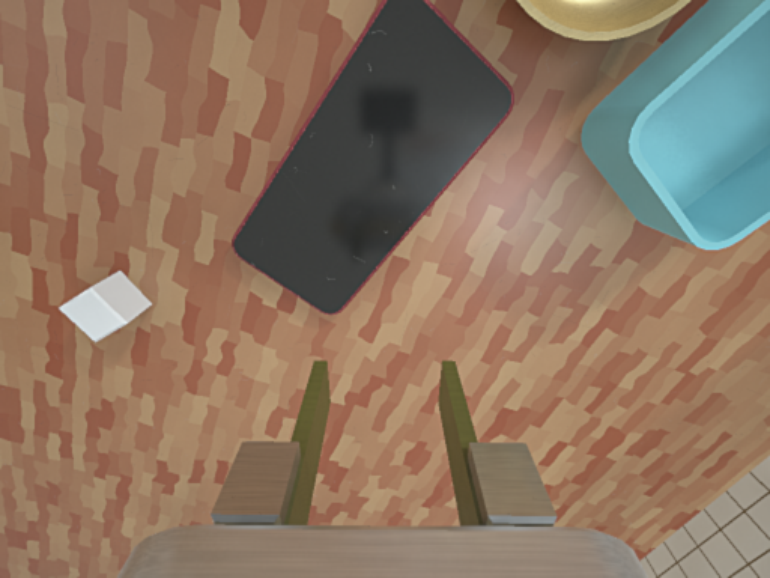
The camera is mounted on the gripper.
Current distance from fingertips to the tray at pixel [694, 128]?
The fingertips are 194 mm from the tray at pixel [694, 128].

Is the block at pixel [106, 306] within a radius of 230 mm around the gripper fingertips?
Yes

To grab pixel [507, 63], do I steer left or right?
Right, as far as I can tell.

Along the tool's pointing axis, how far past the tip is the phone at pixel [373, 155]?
Something like 78 mm.

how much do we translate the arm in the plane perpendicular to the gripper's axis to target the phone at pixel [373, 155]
I'd say 6 mm left and 75 mm up.

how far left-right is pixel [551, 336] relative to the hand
Roughly 108 mm right.

